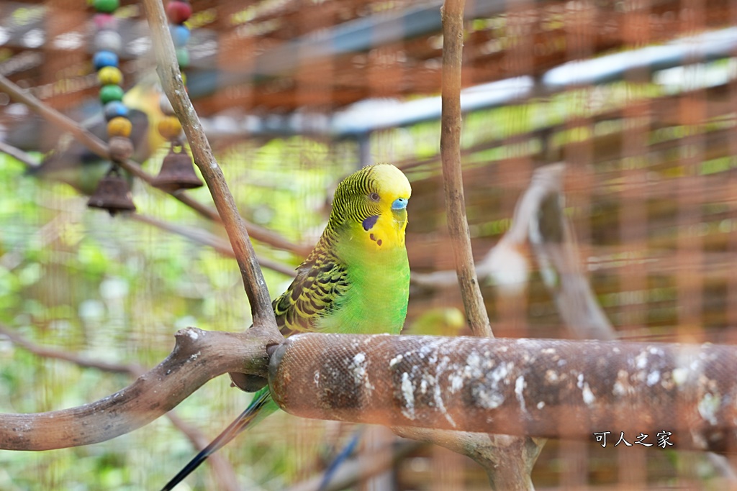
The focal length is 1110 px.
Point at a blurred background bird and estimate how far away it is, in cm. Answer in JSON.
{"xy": [91, 163], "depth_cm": 76.1}
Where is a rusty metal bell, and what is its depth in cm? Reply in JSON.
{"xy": [177, 172], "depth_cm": 57.3}
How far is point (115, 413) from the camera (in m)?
0.406
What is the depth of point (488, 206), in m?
0.964
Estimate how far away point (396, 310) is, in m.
0.532
